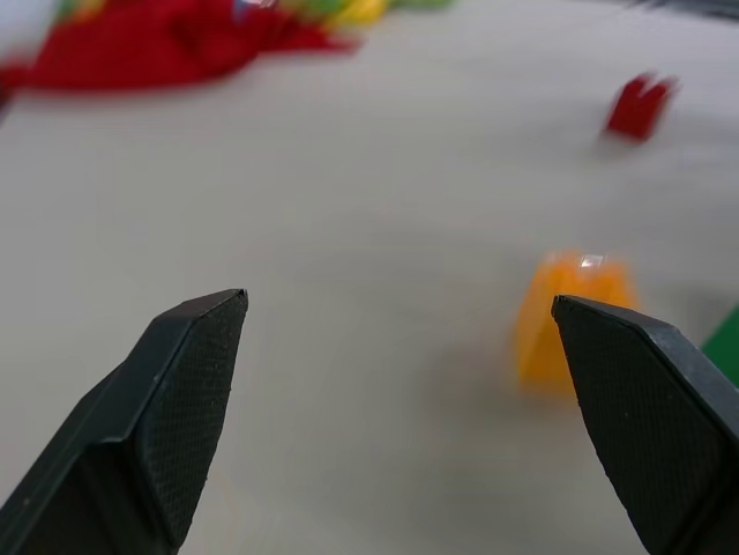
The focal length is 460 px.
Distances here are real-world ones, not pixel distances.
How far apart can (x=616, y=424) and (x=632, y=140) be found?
35.2 cm

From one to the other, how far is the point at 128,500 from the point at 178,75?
1.302 feet

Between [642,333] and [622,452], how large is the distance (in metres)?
0.02

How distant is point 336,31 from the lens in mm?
529

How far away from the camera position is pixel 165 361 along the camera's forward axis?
0.07 m

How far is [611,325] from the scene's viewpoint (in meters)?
0.08

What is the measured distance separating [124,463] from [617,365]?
0.08 m

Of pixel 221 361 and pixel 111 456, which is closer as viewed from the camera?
pixel 111 456

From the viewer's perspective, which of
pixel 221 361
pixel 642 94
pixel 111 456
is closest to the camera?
pixel 111 456

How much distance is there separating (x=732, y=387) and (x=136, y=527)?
84mm

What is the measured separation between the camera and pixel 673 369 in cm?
6.6

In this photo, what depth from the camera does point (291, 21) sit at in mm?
474

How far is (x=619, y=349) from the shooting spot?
0.254ft

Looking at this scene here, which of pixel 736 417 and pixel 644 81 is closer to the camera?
pixel 736 417

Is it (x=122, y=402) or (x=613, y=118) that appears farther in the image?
(x=613, y=118)

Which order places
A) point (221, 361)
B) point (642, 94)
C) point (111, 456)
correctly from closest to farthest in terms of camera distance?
point (111, 456) < point (221, 361) < point (642, 94)

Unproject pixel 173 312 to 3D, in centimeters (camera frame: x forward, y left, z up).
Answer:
(7.9, 3.4, -0.6)

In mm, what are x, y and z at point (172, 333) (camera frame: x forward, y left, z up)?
(71, 31, -9)

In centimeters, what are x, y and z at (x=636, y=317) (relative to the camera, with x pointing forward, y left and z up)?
(8.2, -4.9, -0.7)

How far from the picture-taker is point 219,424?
8.3cm

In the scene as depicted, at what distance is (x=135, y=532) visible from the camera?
6.0 cm

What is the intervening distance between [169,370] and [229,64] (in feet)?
1.38

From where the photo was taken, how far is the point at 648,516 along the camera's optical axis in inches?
2.64
